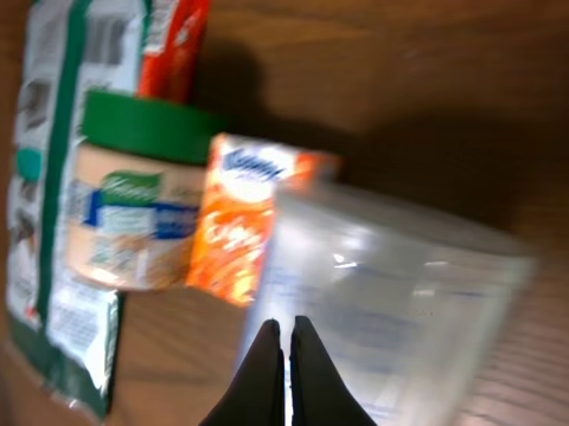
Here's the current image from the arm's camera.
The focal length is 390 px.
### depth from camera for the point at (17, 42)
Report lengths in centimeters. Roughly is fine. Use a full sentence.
The point at (17, 42) lies at roughly 31 cm from the camera.

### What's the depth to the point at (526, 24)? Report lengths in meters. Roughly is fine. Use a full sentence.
From the lens, the point at (526, 24) is about 0.14 m away.

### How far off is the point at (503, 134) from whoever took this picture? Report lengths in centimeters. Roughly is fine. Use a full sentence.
Measured from the camera, the point at (503, 134) is 14 cm away.

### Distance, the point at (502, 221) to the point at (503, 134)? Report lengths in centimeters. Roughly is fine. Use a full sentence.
Going straight from the point at (502, 221) to the point at (503, 134) covers 3 cm.

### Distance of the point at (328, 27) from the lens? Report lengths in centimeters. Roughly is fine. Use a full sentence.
The point at (328, 27) appears at a camera distance of 17 cm.

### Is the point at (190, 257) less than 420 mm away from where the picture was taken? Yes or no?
yes

